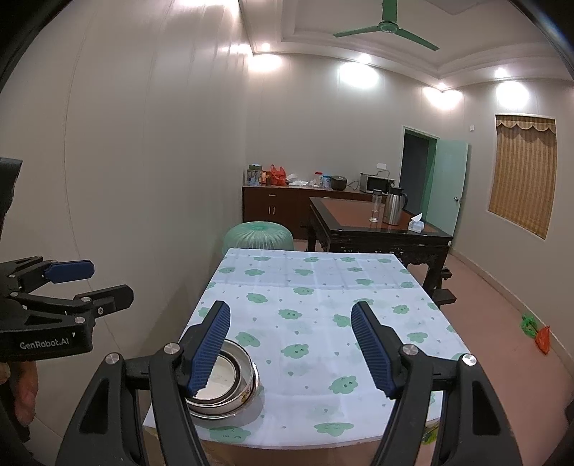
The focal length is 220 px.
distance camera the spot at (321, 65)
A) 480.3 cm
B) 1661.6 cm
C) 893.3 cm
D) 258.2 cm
D) 258.2 cm
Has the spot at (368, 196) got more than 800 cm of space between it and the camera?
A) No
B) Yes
A) No
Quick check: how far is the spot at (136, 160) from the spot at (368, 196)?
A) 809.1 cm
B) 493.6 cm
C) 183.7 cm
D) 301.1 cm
D) 301.1 cm
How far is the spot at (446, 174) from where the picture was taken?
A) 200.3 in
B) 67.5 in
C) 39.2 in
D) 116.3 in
D) 116.3 in
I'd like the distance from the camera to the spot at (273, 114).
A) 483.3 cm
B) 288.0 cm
B) 288.0 cm
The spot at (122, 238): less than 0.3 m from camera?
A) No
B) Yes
A) No
